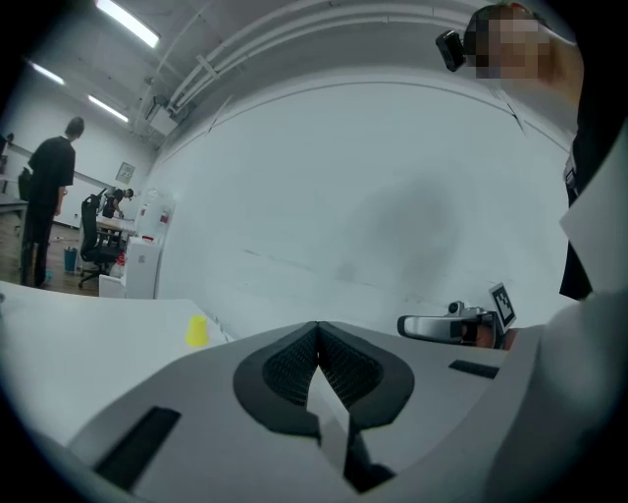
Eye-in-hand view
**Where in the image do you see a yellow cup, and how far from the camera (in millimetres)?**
(197, 331), 336 mm

